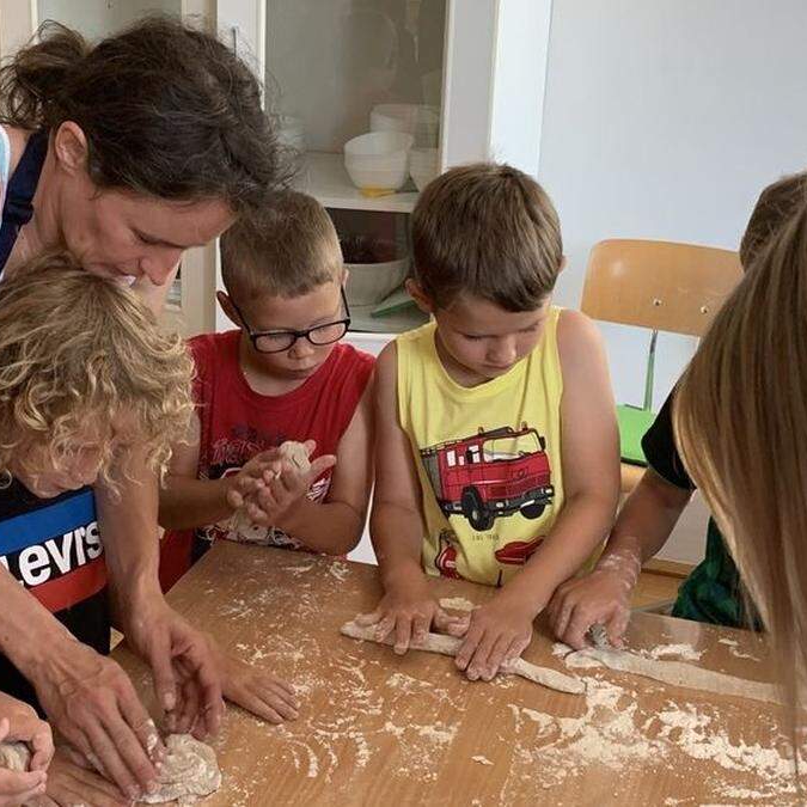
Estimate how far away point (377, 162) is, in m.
2.877
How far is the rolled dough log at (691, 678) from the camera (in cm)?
129.7
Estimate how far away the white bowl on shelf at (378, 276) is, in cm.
294.5
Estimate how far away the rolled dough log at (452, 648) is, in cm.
130.8
